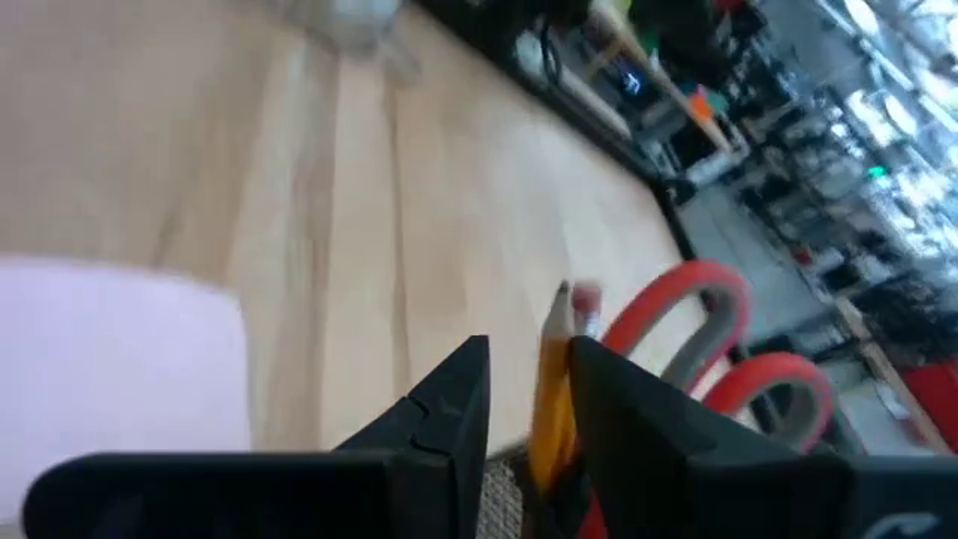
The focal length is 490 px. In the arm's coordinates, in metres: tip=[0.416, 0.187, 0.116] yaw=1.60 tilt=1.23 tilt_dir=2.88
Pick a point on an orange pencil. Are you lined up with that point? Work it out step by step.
Orange pencil: at (554, 396)
Spot straight below the gripper: (300, 496)
Gap right in the image ≈ 0.010 m
Gap up in the image ≈ -0.005 m, after correcting for the viewing angle (in raw pixels, the point is above the landing spot)
Image right, in the arm's axes = (cos(yaw), sin(yaw)) = (cos(1.60), sin(1.60)) = (-0.029, 1.000)
Image up, in the arm's axes = (-sin(yaw), cos(yaw)) = (-1.000, -0.029)
Move = gap right * image right + gap up * image up = 0.010 * (-0.029, 1.000) + (-0.005) * (-1.000, -0.029) = (0.005, 0.010) m
New position = tip + move = (0.416, 0.187) + (0.005, 0.010) = (0.421, 0.197) m
Length of the move = sqrt(0.005^2 + 0.010^2) = 0.011 m
Lined up (within 0.02 m)? 0.011 < 0.02, so yes
